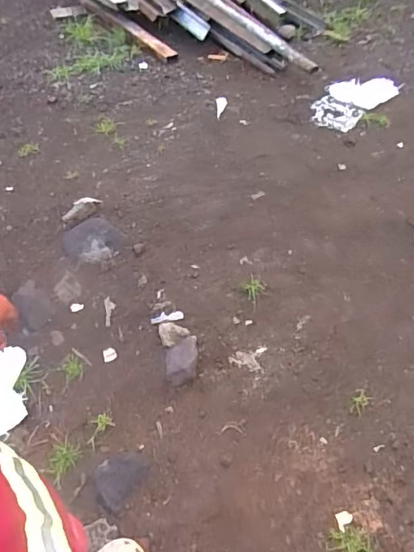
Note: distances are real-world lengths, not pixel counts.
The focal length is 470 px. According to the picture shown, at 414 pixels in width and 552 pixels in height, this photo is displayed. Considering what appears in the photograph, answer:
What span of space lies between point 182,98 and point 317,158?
0.736m

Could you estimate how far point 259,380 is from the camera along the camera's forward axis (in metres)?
1.345

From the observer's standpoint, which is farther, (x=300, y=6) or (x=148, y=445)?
(x=300, y=6)

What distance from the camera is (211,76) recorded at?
2.208 metres

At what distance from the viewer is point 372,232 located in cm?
158.4

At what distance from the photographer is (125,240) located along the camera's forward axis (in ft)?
5.309

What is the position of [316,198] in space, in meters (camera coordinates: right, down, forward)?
(0.388, -0.273, 1.653)

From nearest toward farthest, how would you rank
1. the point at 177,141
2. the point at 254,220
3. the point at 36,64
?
1. the point at 254,220
2. the point at 177,141
3. the point at 36,64

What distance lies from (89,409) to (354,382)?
0.760 m

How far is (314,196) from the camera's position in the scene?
166.3 cm

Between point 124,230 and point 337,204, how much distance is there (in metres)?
0.751

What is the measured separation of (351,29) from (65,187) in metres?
1.609

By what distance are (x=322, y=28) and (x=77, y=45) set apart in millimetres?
1240

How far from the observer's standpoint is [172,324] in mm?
1451

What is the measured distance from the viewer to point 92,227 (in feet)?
5.399

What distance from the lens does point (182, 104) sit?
210.2 cm

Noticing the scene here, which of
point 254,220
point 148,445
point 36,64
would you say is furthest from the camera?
point 36,64

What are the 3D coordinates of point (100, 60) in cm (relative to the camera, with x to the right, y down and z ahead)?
(-52.5, -106.1, 228.0)

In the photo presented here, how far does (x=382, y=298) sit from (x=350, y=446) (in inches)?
18.15

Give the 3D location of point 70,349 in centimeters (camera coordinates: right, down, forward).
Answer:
(-42.1, 22.7, 146.4)

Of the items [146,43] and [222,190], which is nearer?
[222,190]

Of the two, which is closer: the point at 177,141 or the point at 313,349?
the point at 313,349

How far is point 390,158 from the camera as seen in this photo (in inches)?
68.60
